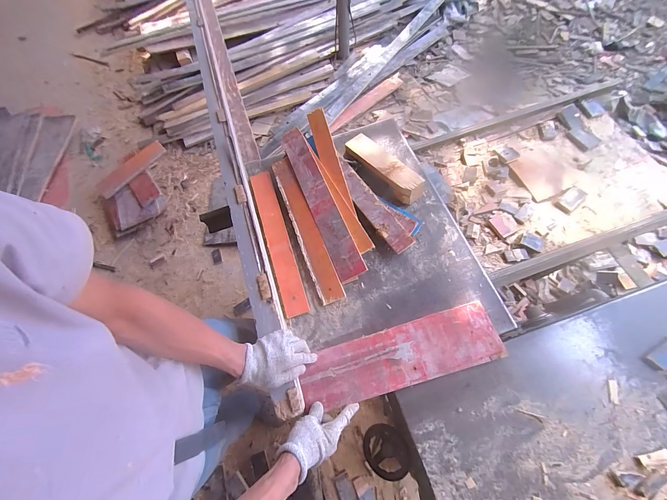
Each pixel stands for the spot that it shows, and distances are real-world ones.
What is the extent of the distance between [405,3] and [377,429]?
9.088 feet

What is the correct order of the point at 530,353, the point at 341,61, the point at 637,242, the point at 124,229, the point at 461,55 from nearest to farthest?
1. the point at 530,353
2. the point at 637,242
3. the point at 124,229
4. the point at 341,61
5. the point at 461,55

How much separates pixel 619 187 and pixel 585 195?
125 mm

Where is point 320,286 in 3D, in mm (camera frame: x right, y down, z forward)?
(-33, 93, 711)

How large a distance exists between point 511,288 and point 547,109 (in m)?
0.683

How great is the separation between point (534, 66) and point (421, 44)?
0.863m

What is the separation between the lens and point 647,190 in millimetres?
844

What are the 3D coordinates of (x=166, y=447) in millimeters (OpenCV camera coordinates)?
(-216, 256, 364)

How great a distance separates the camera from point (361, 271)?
2.287ft

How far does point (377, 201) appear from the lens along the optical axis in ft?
2.513

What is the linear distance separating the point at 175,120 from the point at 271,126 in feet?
2.360

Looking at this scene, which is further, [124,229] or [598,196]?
[124,229]

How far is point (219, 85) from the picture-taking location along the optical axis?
990 millimetres

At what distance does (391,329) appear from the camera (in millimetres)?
657

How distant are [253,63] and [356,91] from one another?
0.799 m

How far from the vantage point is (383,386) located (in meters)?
0.607

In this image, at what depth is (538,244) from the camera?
79.0cm

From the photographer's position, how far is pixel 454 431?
0.584m

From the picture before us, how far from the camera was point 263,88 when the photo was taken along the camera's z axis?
6.652 ft

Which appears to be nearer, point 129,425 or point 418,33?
point 129,425

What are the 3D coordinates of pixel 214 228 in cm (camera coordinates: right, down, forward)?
(-38.5, -6.8, 90.9)

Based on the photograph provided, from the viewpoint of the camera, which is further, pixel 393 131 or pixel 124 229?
pixel 124 229

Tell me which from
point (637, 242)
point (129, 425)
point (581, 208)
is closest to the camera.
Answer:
point (129, 425)
